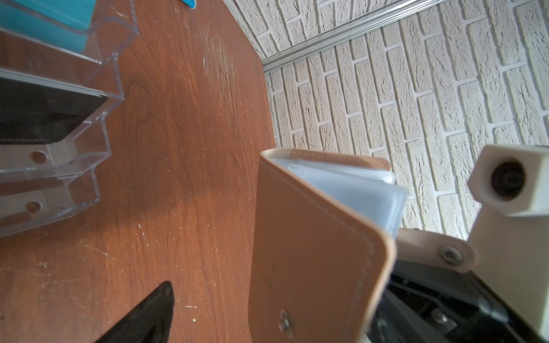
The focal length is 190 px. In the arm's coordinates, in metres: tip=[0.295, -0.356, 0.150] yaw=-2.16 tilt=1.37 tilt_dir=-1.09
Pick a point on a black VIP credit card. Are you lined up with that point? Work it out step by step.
Black VIP credit card: at (44, 107)
Spot straight below the gripper: (93, 298)
Gap right in the picture ≈ -0.085 m
Gap up in the picture ≈ 0.065 m
Picture right, in the arm's axes = (cos(yaw), sin(yaw)) = (cos(-2.16), sin(-2.16)) = (-0.556, -0.831)
Picture up, in the arm's axes = (-sin(yaw), cos(yaw)) = (0.831, -0.556)
Move = gap right * picture right + gap up * picture up = -0.085 * (-0.556, -0.831) + 0.065 * (0.831, -0.556) = (0.101, 0.034) m
New position = tip + move = (0.295, -0.356) + (0.101, 0.034) = (0.396, -0.322) m
Length of the move = sqrt(0.101^2 + 0.034^2) = 0.107 m
Lined up (within 0.02 m)? 0.107 >= 0.02, so no
